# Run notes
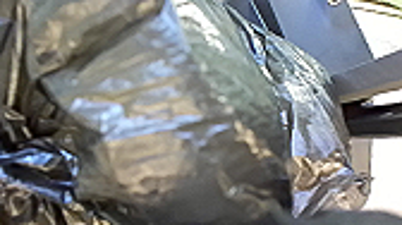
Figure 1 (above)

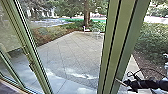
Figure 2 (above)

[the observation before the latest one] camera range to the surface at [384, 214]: 7.8 cm
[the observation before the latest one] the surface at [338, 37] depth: 50.5 cm
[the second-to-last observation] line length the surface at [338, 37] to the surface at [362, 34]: 7.5 cm
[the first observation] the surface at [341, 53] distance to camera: 49.4 cm
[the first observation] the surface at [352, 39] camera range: 51.5 cm
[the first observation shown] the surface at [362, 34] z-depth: 52.5 cm
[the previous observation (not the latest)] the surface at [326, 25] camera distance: 50.1 cm
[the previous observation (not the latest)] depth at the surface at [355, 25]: 53.1 cm
